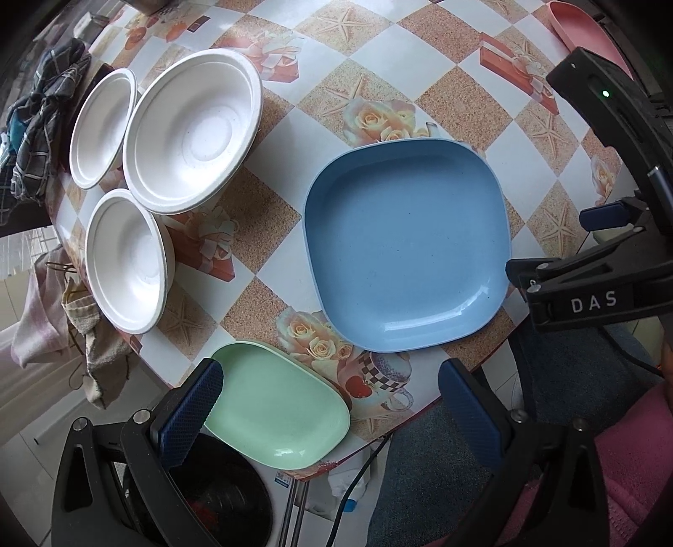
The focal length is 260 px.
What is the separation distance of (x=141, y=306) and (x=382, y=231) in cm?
30.5

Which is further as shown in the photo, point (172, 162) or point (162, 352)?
point (162, 352)

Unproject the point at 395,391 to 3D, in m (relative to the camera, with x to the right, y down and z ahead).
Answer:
(0.073, 0.117, 0.264)

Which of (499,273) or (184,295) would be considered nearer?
(499,273)

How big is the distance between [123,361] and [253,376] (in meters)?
0.414

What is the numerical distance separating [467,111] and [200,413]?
1.063ft

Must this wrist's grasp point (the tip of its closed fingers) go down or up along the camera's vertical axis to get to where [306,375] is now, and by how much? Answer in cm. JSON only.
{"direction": "down", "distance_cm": 6.2}

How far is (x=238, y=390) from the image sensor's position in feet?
0.935

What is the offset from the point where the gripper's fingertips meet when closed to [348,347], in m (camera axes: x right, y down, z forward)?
(0.020, 0.028, 0.129)

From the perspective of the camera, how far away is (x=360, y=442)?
28.3cm

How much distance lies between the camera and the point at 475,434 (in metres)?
0.068

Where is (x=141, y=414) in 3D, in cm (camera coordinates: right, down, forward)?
(-6.5, 4.4, 6.3)

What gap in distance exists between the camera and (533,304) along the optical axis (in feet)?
0.318

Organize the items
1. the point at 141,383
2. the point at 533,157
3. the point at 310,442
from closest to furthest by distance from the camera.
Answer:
1. the point at 533,157
2. the point at 310,442
3. the point at 141,383

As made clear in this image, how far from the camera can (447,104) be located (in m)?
0.198

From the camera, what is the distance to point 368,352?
258 millimetres

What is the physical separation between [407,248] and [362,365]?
0.127 m

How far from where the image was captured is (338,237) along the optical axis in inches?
9.06

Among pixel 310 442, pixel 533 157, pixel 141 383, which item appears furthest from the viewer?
pixel 141 383

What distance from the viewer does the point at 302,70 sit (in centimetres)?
20.6

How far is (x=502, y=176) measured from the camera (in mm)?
206

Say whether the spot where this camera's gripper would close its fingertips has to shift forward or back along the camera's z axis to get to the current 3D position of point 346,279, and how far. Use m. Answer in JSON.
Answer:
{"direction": "forward", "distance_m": 0.107}

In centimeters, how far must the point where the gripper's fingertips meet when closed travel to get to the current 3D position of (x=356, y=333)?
11.1

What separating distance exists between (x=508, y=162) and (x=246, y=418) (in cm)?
43.5

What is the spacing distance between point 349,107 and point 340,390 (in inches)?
11.73

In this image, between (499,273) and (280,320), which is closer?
(499,273)

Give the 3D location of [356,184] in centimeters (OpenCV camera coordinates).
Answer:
(2.4, -9.2, 21.8)
